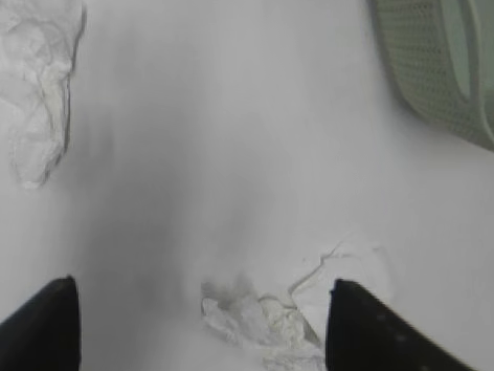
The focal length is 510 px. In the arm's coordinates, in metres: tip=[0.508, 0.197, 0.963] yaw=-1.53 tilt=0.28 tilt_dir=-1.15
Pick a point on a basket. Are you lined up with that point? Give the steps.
Basket: at (479, 69)
Where the gripper would land: (111, 150)
Error right in the image ≈ 0.158 m
Error up in the image ≈ 0.051 m
Image right, in the arm's axes = (cos(yaw), sin(yaw)) = (cos(-1.53), sin(-1.53)) = (0.041, -0.999)
Image up, in the arm's axes = (-sin(yaw), cos(yaw)) = (0.999, 0.041)
Move = error right × image right + error up × image up = 0.158 × (0.041, -0.999) + 0.051 × (0.999, 0.041) = (0.057, -0.156) m
New position = tip + move = (0.508, 0.197) + (0.057, -0.156) = (0.565, 0.041) m
Distance to move = √(0.057² + (-0.156)²) = 0.166 m
Lined up (within 0.02 m)? 0.166 ≥ 0.02, so no
